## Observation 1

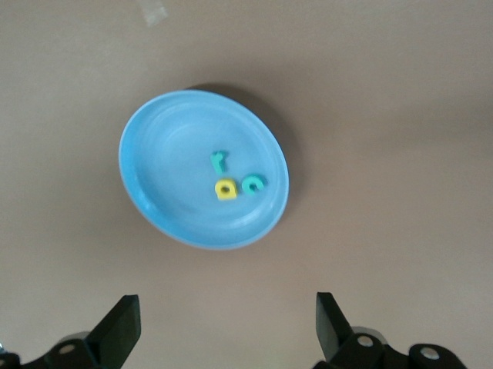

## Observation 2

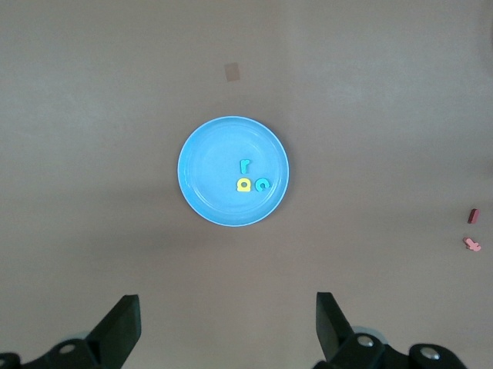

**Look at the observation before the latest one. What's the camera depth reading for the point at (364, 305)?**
~416 millimeters.

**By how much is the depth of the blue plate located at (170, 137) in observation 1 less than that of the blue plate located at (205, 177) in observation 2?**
209 millimeters.

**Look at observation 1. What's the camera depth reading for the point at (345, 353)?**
~99 millimeters.

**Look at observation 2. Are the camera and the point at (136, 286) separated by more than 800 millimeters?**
No.

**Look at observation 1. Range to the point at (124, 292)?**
~502 millimeters.

